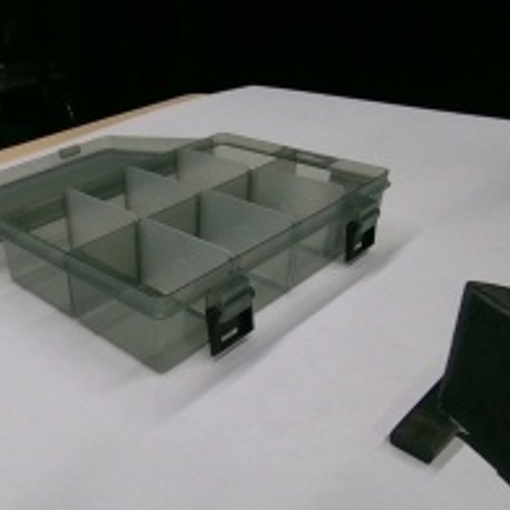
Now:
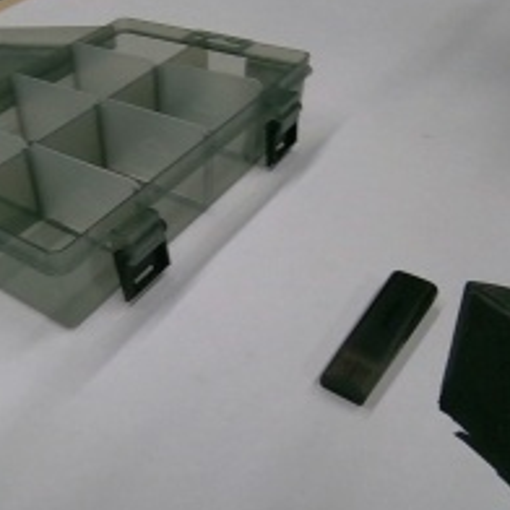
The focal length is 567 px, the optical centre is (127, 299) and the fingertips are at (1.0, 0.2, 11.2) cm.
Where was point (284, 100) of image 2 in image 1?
[365, 204]
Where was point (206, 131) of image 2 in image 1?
[294, 220]
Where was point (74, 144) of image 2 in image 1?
[175, 224]
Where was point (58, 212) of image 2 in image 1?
[155, 279]
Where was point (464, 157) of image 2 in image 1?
out of view
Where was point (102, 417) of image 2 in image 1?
[184, 448]
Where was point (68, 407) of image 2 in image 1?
[154, 436]
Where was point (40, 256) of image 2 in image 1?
[146, 300]
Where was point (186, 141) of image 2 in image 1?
[275, 228]
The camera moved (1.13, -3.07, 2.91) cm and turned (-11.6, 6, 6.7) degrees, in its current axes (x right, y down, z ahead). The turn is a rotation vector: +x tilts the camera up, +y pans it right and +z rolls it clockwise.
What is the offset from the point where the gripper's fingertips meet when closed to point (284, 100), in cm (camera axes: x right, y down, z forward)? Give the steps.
Match in image 1: (365, 204)
Lens distortion: small
With the camera's turn undone = (365, 204) rotated by (11.6, -6, -6.7) degrees = (290, 61)
Parallax in y = 61 - 100 = -39 px
Pixels from centre = 61 - 299 = -238 px
Depth = (focal length * move down - pixels from centre * move ahead) / parallax = (567 * (-3.07) - (-238) * 2.91) / (-39) = (-1740.69 - (-692.58)) / (-39) = -1048.11 / (-39) = 26.9 cm
Right of the camera = (x - centre x) * depth / focal length = (284 - 127) * 26.9 / 567 = 7.4 cm
Down from the camera = (y - centre y) * depth / focal length = (100 - 299) * 26.9 / 567 = -9.4 cm
Offset = (right, down, depth) - fingertips = (7.4, -9.4, 26.9) - (1.0, 0.2, 11.2) = (6.4, -9.6, 15.7) cm
Between the fingers? no
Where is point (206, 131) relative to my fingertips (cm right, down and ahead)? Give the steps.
Match in image 1: (294, 220)
Lens distortion: small
With the camera's turn undone = (294, 220) rotated by (11.6, -6, -6.7) degrees = (221, 85)
Parallax in y = 85 - 131 = -46 px
Pixels from centre = 85 - 299 = -214 px
Depth = (focal length * move down - pixels from centre * move ahead) / parallax = (567 * (-3.07) - (-214) * 2.91) / (-46) = (-1740.69 - (-622.74)) / (-46) = -1117.95 / (-46) = 24.3 cm
Right of the camera = (x - centre x) * depth / focal length = (206 - 127) * 24.3 / 567 = 3.4 cm
Down from the camera = (y - centre y) * depth / focal length = (131 - 299) * 24.3 / 567 = -7.2 cm
Offset = (right, down, depth) - fingertips = (3.4, -7.2, 24.3) - (1.0, 0.2, 11.2) = (2.4, -7.4, 13.1) cm
Between the fingers? no
